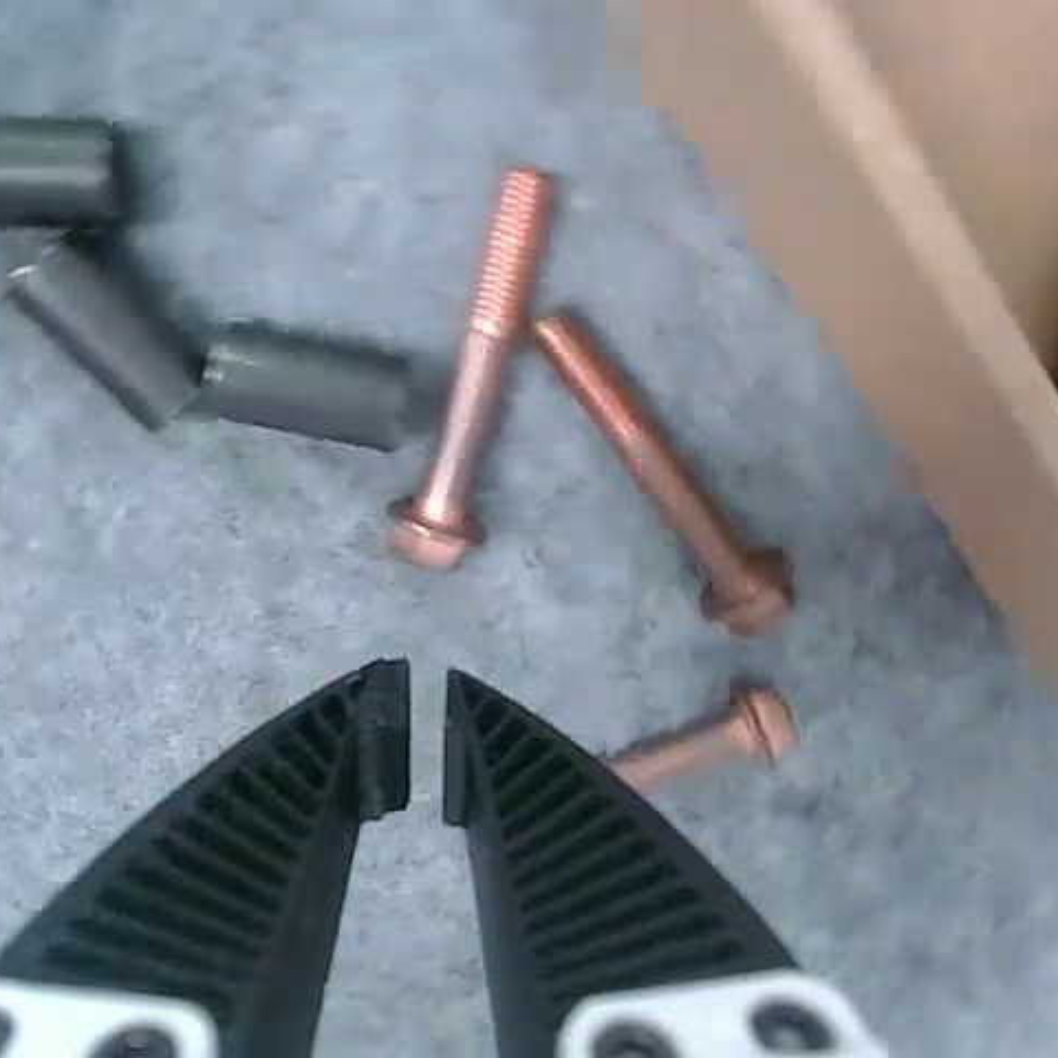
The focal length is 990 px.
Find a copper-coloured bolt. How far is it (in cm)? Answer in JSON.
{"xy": [746, 596], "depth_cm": 19.8}
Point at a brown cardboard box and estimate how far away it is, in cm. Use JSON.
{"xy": [884, 186], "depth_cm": 12.1}
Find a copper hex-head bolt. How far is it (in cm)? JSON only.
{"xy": [757, 728], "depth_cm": 20.9}
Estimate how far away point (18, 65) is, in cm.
17.0
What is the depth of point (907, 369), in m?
0.158
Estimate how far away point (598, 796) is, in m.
0.107
